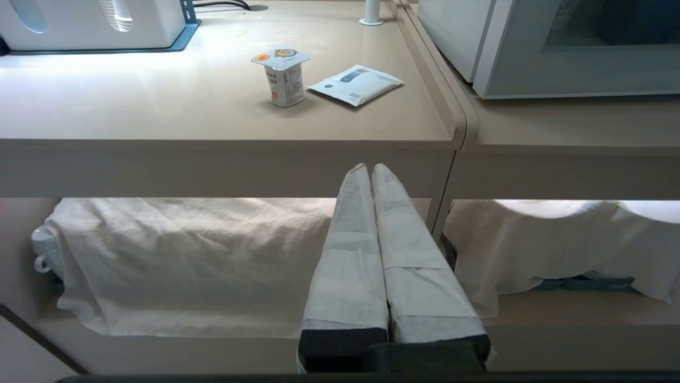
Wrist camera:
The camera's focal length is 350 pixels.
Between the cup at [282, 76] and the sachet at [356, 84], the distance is 4.9 in.
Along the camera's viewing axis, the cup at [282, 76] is 17.8 in out.
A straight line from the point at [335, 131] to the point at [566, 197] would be 13.9 in long.
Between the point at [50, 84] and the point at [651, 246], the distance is 45.2 in.
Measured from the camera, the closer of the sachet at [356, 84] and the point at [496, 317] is the sachet at [356, 84].
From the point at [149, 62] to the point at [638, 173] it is 30.6 in.
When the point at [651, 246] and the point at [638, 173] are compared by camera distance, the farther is the point at [651, 246].
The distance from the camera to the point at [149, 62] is 23.5 in.
